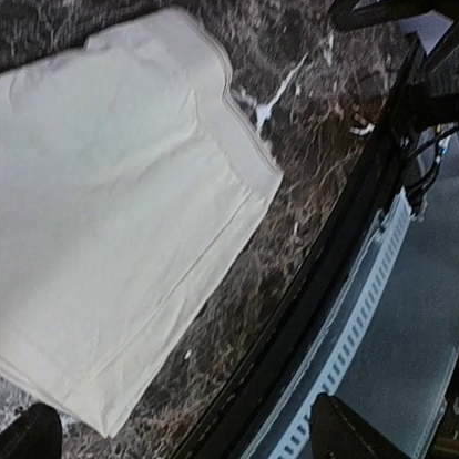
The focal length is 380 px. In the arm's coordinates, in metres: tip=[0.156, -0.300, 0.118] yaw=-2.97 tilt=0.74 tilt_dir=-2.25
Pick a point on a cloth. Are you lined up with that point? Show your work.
Cloth: pixel (58, 216)
Where the gripper would land if lowered vertically: (63, 334)
Offset right in the picture ≈ -0.001 m
Offset up in the picture ≈ 0.062 m
Picture right, in the arm's axes = (cos(yaw), sin(yaw)) = (cos(-2.97), sin(-2.97)) = (-0.985, -0.171)
Picture up, in the arm's axes = (-sin(yaw), cos(yaw)) = (0.171, -0.985)
Move = offset right × picture right + offset up × picture up = -0.001 × (-0.985, -0.171) + 0.062 × (0.171, -0.985) = (0.012, -0.061) m
Target = tip + move = (0.156, -0.300) + (0.012, -0.061) = (0.168, -0.361) m
Distance to move = √(0.012² + (-0.061)²) = 0.062 m
Lined up (within 0.02 m)? 0.062 ≥ 0.02, so no
